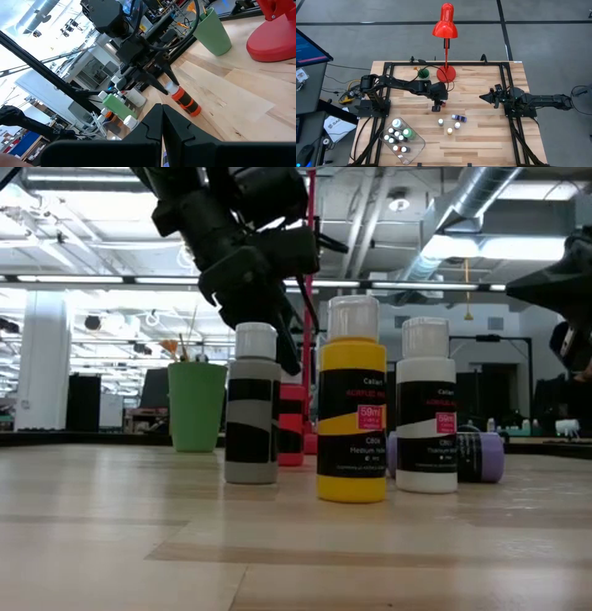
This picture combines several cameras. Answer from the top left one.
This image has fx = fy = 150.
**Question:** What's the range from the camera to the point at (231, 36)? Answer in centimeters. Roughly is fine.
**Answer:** 49 cm.

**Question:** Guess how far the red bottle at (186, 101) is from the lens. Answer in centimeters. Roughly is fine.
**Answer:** 34 cm.

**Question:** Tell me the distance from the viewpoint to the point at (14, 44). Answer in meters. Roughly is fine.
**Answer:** 0.70 m.

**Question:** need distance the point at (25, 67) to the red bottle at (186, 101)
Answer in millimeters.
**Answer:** 3878 mm.

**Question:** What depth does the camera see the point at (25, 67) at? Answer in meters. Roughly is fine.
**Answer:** 3.13 m.

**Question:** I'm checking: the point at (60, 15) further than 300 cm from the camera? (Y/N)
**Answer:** Y.

